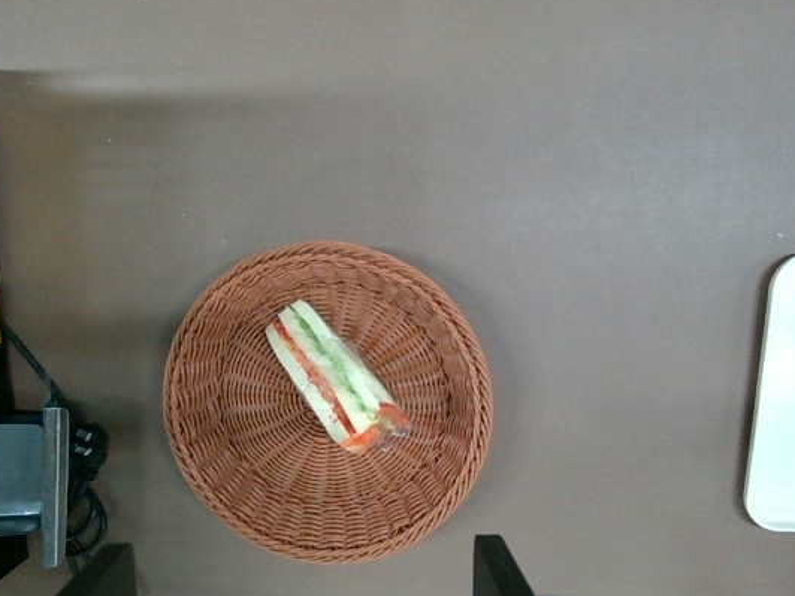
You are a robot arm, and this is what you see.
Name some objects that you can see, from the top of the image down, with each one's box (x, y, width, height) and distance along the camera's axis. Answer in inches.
brown wicker basket: [164, 242, 329, 321], 22.2 in
wrapped sandwich: [266, 300, 143, 154], 17.5 in

